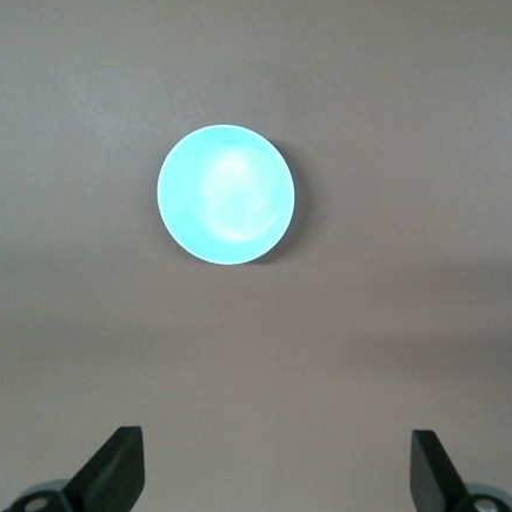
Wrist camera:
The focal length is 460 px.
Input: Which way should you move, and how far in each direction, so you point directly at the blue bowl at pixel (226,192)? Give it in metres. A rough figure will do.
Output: 0.07 m to the left and 0.10 m up should do it.
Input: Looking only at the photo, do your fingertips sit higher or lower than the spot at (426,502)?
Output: In the photo, the fingertips appear higher than the spot at (426,502).
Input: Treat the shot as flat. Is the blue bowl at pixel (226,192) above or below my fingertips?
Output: The blue bowl at pixel (226,192) appears above the fingertips in the shot.
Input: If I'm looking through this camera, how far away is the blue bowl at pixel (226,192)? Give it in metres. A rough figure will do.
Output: It's roughly 0.43 m from the lens.
